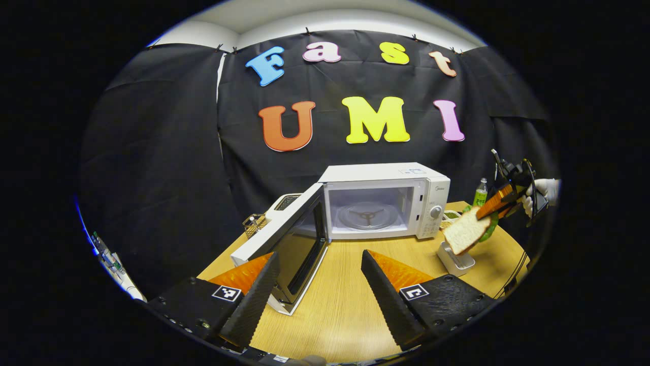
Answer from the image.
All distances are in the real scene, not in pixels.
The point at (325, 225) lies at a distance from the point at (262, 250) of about 0.307 m.
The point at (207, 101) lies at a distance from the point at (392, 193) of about 1.086 m.
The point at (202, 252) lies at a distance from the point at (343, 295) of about 0.819 m.
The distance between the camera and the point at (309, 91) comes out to 0.731 m.
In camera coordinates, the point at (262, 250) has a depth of 0.189 m.
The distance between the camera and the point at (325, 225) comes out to 0.480 m.
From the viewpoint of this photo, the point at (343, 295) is 0.297 m away.
